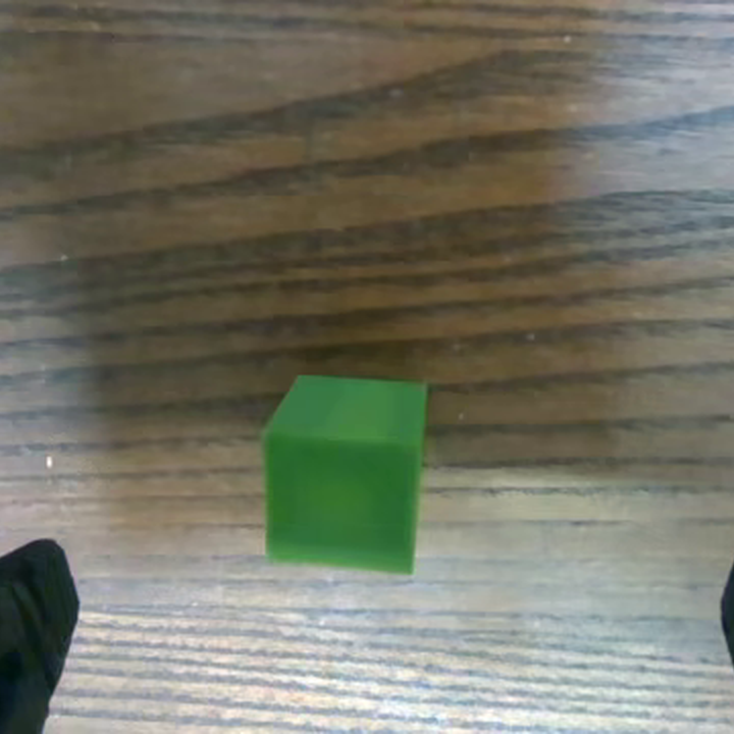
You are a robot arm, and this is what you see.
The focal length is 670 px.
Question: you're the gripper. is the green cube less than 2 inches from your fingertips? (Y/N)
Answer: Y

